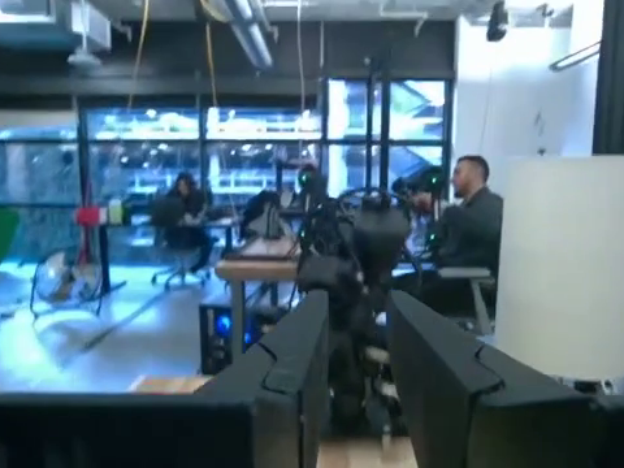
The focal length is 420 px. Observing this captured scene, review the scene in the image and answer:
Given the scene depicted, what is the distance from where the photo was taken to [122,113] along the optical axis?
4514 millimetres

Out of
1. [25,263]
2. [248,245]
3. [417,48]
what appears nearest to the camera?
[248,245]

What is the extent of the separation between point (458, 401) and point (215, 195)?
4605 millimetres

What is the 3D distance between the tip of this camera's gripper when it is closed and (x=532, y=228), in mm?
438

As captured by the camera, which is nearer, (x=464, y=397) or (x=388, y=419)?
(x=464, y=397)

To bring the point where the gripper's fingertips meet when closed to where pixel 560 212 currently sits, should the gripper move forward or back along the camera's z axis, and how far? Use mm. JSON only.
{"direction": "forward", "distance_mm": 341}

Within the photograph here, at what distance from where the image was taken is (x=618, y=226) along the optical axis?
0.433 metres

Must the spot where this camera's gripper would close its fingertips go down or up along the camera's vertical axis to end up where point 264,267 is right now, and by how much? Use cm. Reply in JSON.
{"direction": "down", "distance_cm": 12.9}

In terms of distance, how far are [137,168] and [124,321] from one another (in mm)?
1752

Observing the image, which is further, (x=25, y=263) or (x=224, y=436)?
(x=25, y=263)

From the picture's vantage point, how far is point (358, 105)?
429.0cm

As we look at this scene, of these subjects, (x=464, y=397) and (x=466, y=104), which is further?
(x=466, y=104)

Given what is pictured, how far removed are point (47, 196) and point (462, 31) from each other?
15.173ft

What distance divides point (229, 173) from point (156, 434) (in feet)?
15.096

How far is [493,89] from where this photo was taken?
4.036m

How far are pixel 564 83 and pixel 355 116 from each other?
198.6 cm

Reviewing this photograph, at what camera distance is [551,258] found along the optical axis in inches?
18.29

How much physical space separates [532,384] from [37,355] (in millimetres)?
3568

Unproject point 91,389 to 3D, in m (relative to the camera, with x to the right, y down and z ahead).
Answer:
(-1.294, 0.914, 2.480)

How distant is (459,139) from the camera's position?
415.0cm

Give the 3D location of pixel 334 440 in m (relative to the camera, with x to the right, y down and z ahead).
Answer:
(0.035, 0.310, 0.628)

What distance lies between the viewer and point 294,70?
14.310 feet

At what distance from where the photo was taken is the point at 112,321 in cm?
360.6

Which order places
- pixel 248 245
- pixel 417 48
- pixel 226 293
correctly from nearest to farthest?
pixel 248 245
pixel 226 293
pixel 417 48

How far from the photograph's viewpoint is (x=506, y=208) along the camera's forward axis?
1.686 ft

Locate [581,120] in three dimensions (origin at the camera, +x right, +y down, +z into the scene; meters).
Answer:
(2.532, -1.068, 3.873)

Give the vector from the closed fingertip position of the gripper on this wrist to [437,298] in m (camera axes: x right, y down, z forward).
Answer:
(0.618, 0.303, 1.990)
